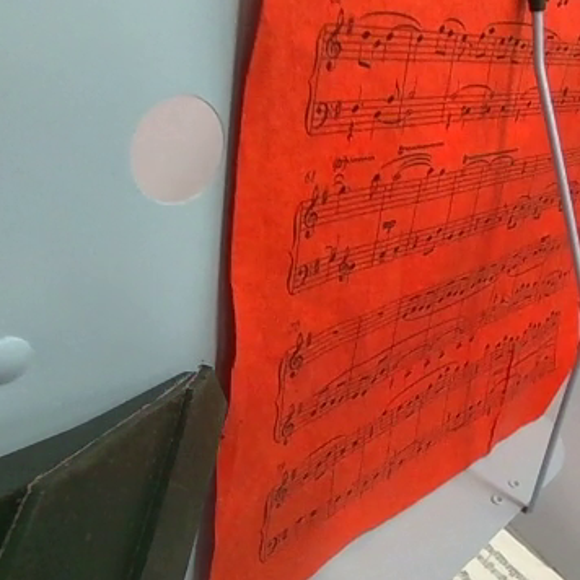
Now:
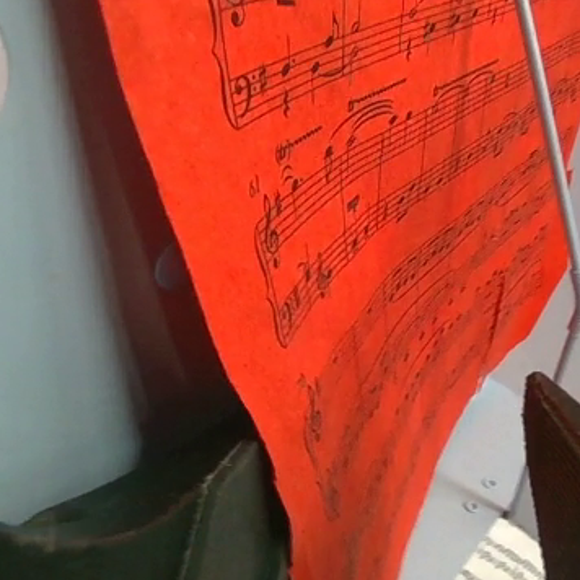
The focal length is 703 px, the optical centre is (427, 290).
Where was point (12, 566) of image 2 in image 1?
on the gripper
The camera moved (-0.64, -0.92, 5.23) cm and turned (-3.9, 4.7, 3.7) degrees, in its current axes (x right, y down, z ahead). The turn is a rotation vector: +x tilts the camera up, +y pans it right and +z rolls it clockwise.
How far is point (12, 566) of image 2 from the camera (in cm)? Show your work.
In image 1: it moves with the camera, so can't triangulate
Estimated depth ~ 4.6 cm
